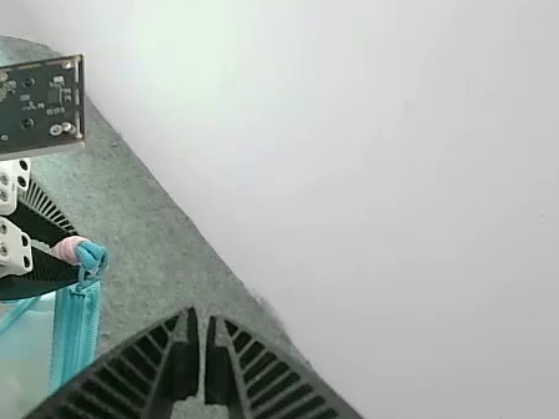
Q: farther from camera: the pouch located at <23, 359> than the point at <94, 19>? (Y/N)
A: N
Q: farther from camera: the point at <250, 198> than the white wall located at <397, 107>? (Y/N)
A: Y
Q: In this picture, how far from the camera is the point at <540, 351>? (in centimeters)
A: 52.2
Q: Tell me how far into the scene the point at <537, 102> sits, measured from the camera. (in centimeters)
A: 50.7
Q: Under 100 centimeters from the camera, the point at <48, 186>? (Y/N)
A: Y
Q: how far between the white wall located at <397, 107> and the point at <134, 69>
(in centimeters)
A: 36.2
